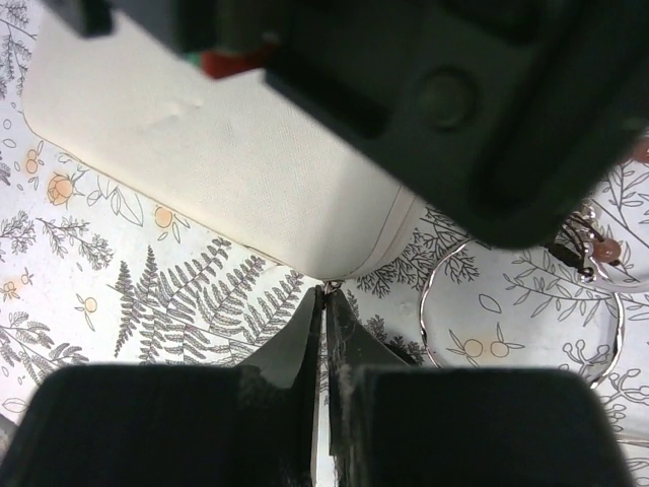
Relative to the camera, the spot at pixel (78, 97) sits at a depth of 5.7 inches.
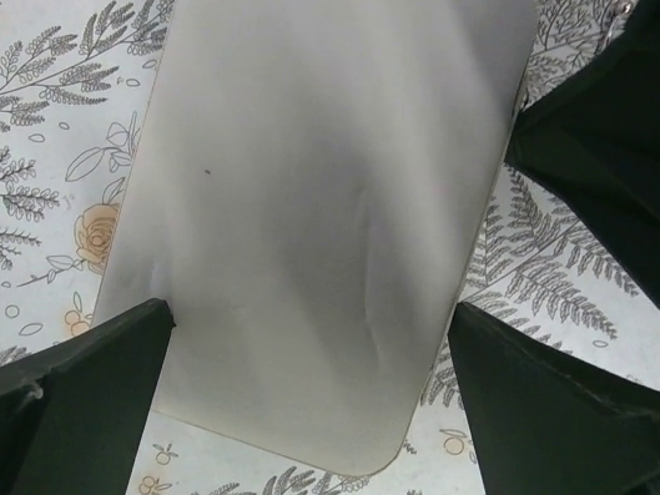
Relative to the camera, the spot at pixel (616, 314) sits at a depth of 7.2 inches.
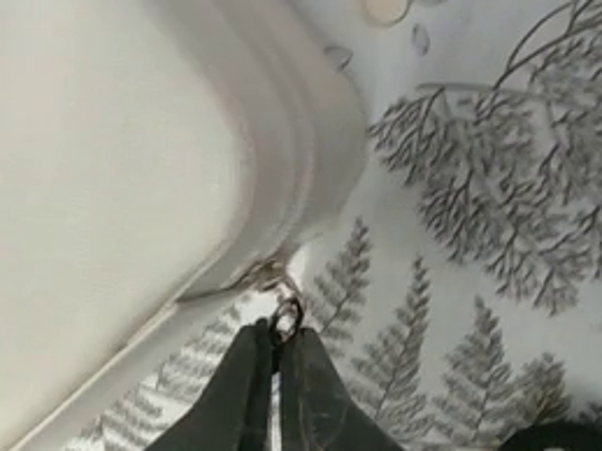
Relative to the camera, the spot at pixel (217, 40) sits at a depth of 5.0 inches.
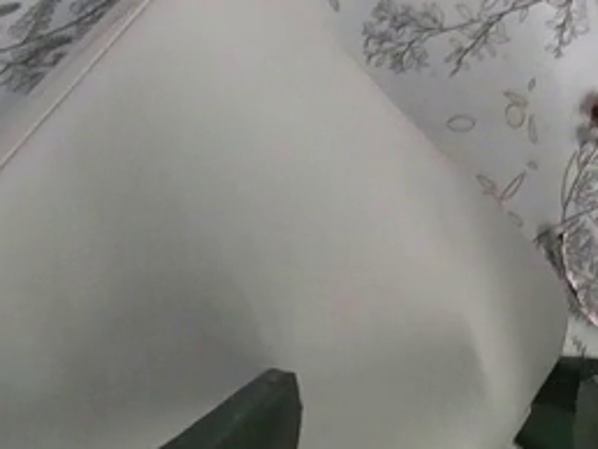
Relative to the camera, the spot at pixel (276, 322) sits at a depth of 6.3 inches.
